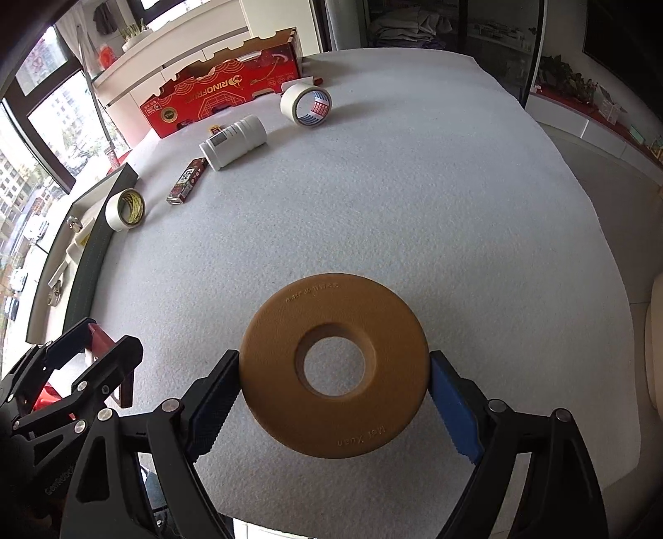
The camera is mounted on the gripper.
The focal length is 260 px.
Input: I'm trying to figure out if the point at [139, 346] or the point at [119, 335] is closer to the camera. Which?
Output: The point at [139, 346] is closer to the camera.
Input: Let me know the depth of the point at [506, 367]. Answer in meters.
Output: The depth is 0.129 metres.
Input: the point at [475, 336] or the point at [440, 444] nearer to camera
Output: Should be the point at [440, 444].
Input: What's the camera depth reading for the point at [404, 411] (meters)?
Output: Estimated at 0.093 metres.
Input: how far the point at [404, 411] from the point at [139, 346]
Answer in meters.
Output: About 0.144 metres apart.
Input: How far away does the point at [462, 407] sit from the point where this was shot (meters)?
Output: Roughly 0.072 metres.
